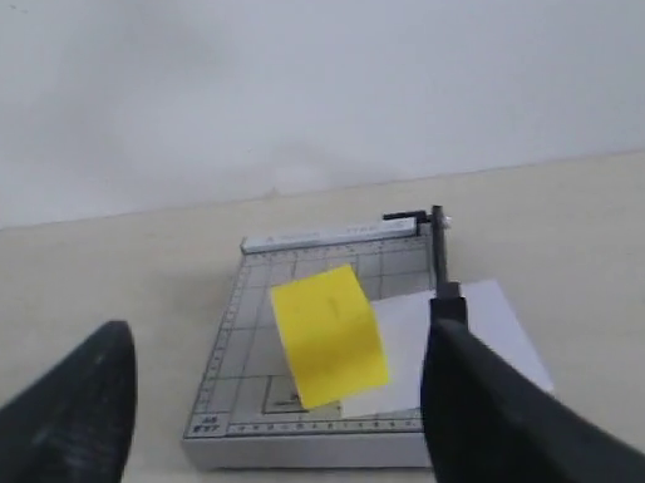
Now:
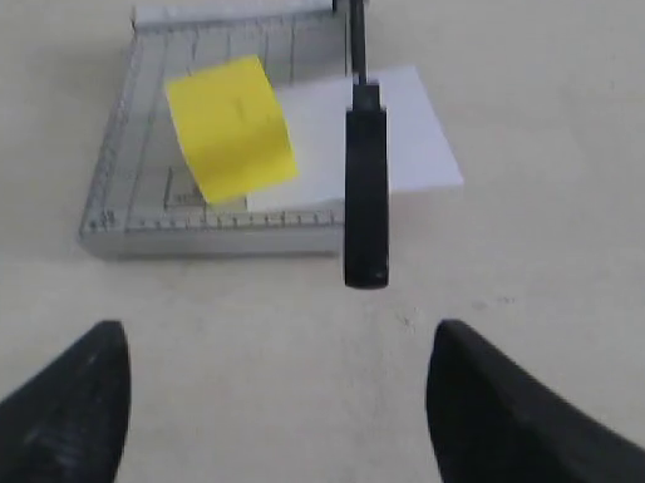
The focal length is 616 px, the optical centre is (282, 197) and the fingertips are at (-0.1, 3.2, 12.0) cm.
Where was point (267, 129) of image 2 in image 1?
[359, 326]
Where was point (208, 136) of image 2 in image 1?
[307, 332]
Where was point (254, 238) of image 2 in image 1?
[348, 444]
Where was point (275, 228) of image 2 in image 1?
[369, 433]
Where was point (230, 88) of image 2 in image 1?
[326, 290]
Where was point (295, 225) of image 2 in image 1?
[388, 430]
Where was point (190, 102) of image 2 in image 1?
[291, 301]
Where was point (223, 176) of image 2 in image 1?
[320, 375]
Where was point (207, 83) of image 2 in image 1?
[306, 286]
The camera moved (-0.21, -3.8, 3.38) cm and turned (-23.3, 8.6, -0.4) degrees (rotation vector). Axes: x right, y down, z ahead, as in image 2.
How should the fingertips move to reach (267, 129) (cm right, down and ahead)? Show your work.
In image 1: (359, 326)
Lens distortion: small
Corrected for the turn = (359, 326) rotated by (23.3, -8.6, 0.4) degrees = (265, 72)
Disparity in y = 72 − 129 = -57 px
Pixels from centre = 72 − 197 = -125 px
Depth = (focal length × move down − pixels from centre × move ahead) ÷ disparity = (616 × (-3.8) − (-125) × 3.38) ÷ (-57) = (-2340.8 − (-422.5)) ÷ (-57) = -1918.3 ÷ (-57) = 33.7 cm
Right of the camera = (x − centre x) × depth ÷ focal length = (267 − 282) × 33.7 ÷ 616 = -0.8 cm
Down from the camera = (y − centre y) × depth ÷ focal length = (129 − 197) × 33.7 ÷ 616 = -3.7 cm
From the fingertips = (right, down, depth) − fingertips = (-0.8, -3.7, 33.7) − (-0.1, 3.2, 12.0) = (-0.7, -6.9, 21.7) cm
If I closed now, would that point be between the fingertips? no
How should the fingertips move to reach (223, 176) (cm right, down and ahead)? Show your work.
In image 1: (320, 375)
Lens distortion: small
Corrected for the turn = (320, 375) rotated by (23.3, -8.6, 0.4) degrees = (226, 119)
Disparity in y = 119 − 176 = -57 px
Pixels from centre = 119 − 197 = -78 px
Depth = (focal length × move down − pixels from centre × move ahead) ÷ disparity = (616 × (-3.8) − (-78) × 3.38) ÷ (-57) = (-2340.8 − (-263.64)) ÷ (-57) = -2077.16 ÷ (-57) = 36.4 cm
Right of the camera = (x − centre x) × depth ÷ focal length = (223 − 282) × 36.4 ÷ 616 = -3.5 cm
Down from the camera = (y − centre y) × depth ÷ focal length = (176 − 197) × 36.4 ÷ 616 = -1.2 cm
From the fingertips = (right, down, depth) − fingertips = (-3.5, -1.2, 36.4) − (-0.1, 3.2, 12.0) = (-3.4, -4.4, 24.4) cm
If I closed now, would that point be between the fingertips? no
